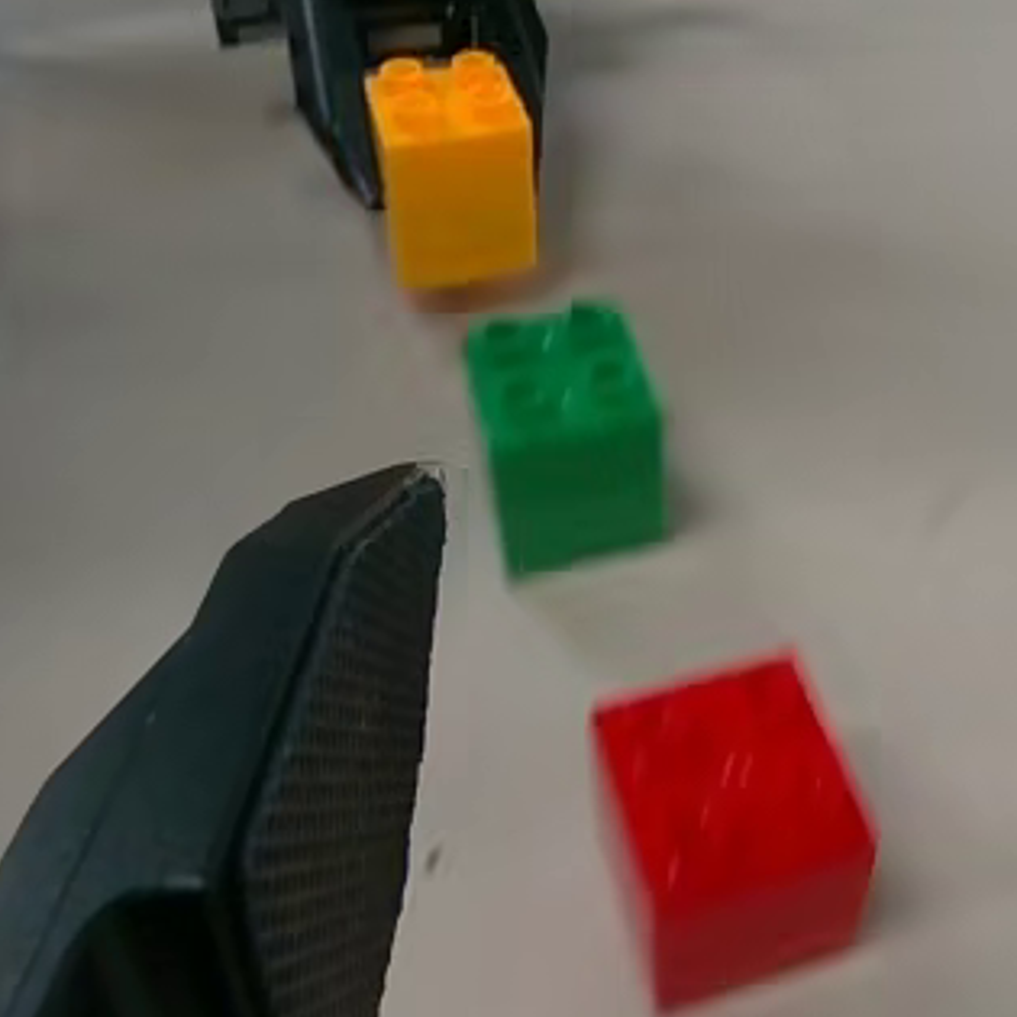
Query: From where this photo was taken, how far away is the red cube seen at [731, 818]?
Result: Somewhere near 6.7 inches.
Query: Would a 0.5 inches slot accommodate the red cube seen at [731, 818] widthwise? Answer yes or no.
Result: No
